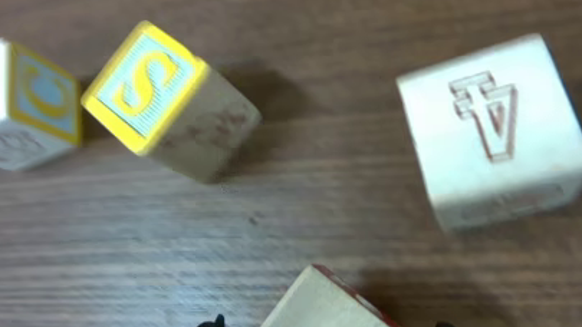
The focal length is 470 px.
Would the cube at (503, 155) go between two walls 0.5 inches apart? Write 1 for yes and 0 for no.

0

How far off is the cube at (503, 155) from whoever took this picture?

9.0 centimeters.

